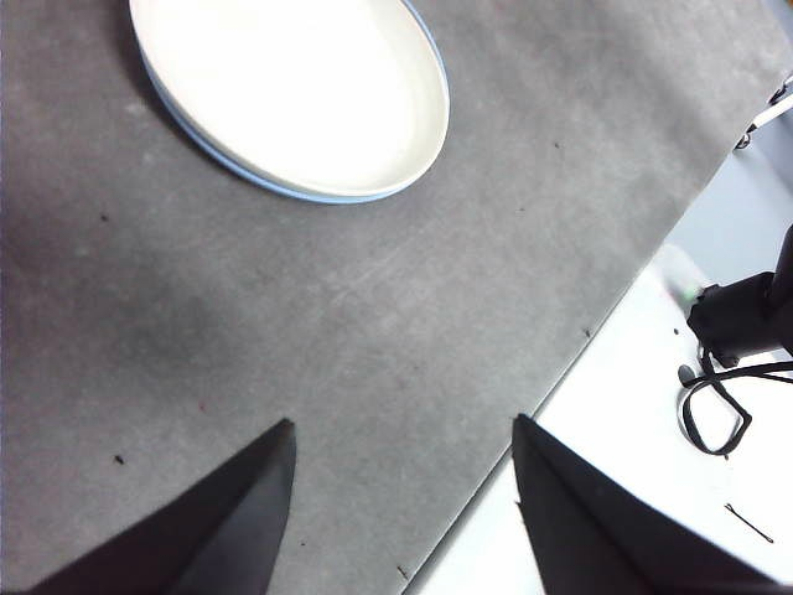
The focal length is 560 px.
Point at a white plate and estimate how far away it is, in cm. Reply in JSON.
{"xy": [299, 87], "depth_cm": 36.9}
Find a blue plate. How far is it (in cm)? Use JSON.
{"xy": [237, 169], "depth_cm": 32.2}
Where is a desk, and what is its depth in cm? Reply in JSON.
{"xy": [373, 311], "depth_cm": 35.1}
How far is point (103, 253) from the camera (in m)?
0.29
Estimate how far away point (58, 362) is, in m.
0.27
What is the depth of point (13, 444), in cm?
24.8
